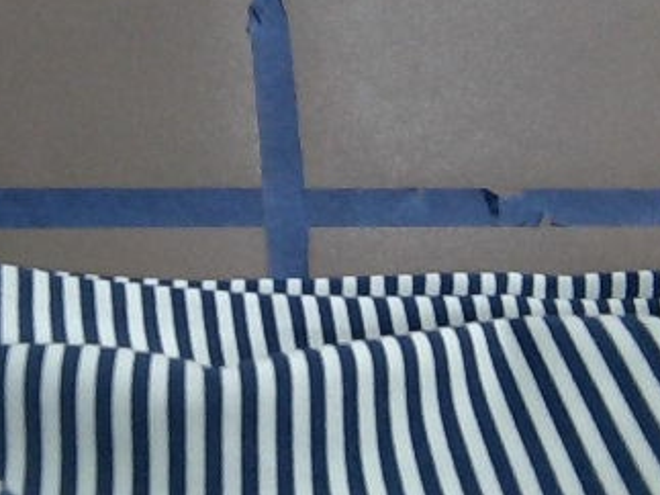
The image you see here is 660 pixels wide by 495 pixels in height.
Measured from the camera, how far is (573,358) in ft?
0.591

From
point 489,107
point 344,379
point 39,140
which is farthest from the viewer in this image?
point 489,107

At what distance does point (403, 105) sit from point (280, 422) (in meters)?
0.097

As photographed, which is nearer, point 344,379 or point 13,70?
point 344,379

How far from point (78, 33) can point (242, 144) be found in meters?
0.049

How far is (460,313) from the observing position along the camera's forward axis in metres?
0.205

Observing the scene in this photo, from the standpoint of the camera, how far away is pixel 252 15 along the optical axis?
239 millimetres

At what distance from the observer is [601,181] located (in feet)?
0.773

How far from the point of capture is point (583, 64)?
9.85 inches

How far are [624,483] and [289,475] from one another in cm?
5.8

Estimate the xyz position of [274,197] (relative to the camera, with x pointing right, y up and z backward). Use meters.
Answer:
(-0.013, 0.012, -0.217)

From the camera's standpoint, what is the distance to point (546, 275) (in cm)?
21.8

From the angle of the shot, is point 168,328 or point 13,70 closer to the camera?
point 168,328

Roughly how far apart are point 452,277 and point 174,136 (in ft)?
0.236

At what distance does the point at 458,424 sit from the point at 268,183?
0.246 feet

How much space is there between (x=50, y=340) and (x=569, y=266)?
119mm

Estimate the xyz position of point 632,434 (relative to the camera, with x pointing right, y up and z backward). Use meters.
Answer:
(0.053, -0.033, -0.170)

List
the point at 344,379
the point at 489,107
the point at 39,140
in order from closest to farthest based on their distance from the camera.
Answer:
the point at 344,379 < the point at 39,140 < the point at 489,107

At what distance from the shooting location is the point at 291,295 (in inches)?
7.91

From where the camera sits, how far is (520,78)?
9.63 inches

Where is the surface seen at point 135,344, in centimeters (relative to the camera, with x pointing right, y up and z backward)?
(-3.9, -1.9, -18.6)

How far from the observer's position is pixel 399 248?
0.218m

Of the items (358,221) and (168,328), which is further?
(358,221)
